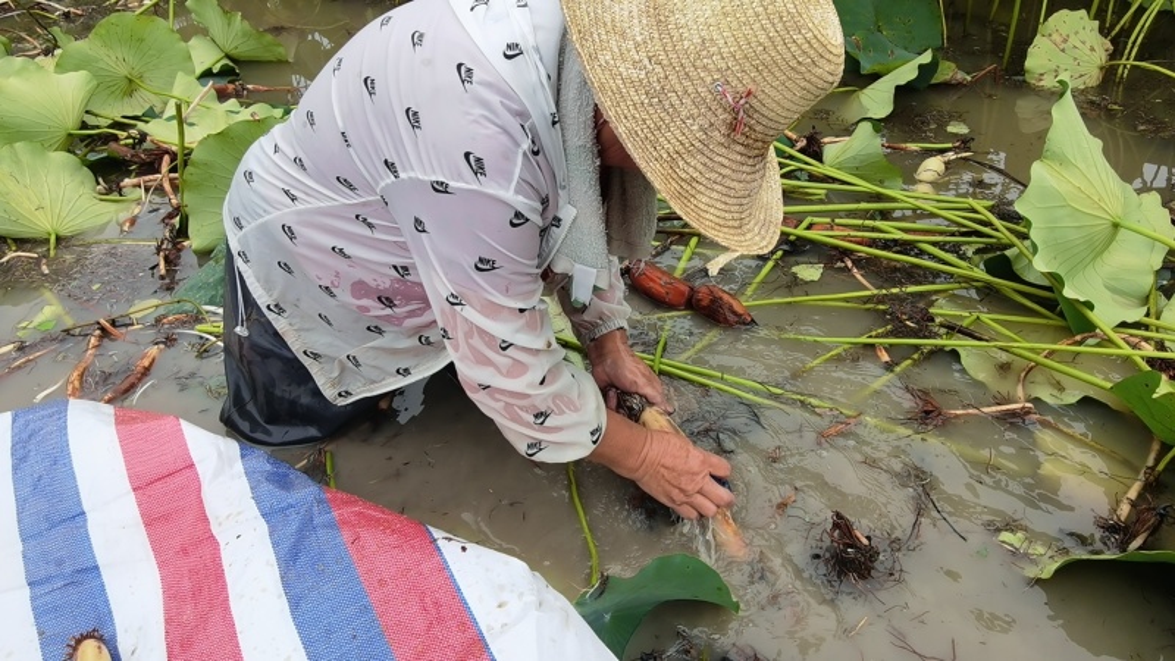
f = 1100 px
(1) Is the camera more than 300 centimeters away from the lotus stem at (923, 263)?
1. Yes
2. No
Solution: 2. No
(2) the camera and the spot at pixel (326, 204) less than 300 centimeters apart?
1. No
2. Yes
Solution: 2. Yes
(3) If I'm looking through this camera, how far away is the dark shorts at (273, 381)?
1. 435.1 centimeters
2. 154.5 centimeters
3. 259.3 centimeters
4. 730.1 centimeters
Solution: 2. 154.5 centimeters
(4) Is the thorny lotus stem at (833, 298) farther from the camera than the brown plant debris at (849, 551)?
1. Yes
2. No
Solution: 1. Yes
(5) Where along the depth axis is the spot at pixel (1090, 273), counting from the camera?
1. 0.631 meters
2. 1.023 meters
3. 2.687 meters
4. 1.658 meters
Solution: 4. 1.658 meters
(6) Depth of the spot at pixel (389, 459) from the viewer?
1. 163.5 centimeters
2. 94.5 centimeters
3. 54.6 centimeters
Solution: 1. 163.5 centimeters
